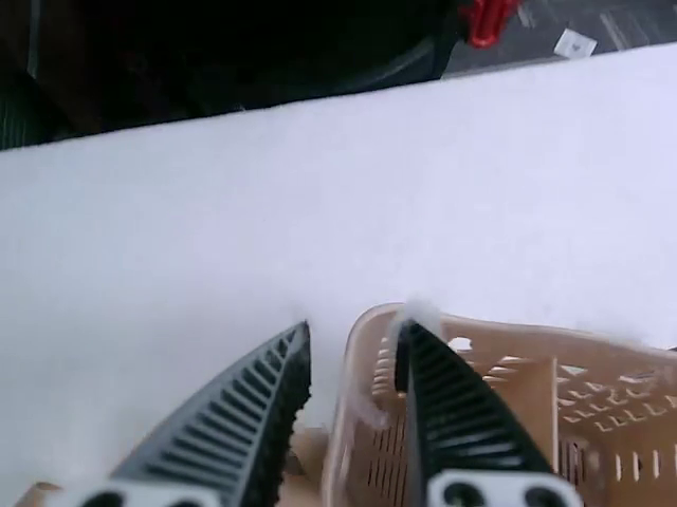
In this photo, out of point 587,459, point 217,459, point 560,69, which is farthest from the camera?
point 560,69

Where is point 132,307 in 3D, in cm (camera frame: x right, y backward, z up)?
(-13.0, -32.1, -4.0)

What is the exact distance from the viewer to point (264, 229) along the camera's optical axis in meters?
0.331

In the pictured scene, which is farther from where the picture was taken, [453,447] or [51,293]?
[51,293]

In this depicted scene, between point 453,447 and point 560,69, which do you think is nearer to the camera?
point 453,447

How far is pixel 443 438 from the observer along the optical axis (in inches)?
3.54

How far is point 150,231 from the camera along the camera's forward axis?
33.7 centimetres

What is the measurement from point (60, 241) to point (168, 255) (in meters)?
0.076

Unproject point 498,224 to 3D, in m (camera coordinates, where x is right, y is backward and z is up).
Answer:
(0.116, -0.326, 0.016)

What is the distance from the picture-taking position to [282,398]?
0.107m

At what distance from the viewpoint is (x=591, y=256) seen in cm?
32.0

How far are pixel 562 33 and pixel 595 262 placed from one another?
964mm

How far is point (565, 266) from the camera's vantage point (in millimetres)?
318

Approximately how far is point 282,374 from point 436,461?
0.041 m

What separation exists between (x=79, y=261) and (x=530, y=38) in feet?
3.510

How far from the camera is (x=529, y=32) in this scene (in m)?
1.071

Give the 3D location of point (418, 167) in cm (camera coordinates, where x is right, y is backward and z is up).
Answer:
(6.4, -33.9, 5.6)

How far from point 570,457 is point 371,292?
14.4 cm

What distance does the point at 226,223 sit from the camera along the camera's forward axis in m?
0.336

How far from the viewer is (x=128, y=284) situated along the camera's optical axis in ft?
1.071

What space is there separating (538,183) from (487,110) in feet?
0.213

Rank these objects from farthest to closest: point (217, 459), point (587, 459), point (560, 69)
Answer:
point (560, 69), point (587, 459), point (217, 459)

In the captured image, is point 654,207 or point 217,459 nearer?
point 217,459
